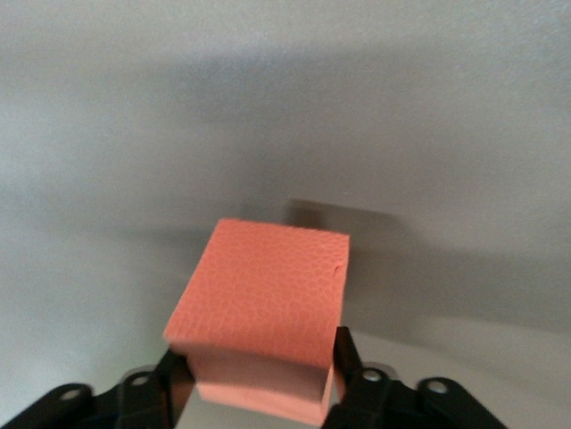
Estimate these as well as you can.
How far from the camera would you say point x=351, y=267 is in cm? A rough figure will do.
20 centimetres.
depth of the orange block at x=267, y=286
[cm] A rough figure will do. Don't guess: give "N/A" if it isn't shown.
14 centimetres.
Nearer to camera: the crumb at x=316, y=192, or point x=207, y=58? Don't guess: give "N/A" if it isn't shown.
N/A
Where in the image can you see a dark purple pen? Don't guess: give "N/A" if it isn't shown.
N/A
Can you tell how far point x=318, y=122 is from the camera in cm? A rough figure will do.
17 centimetres.
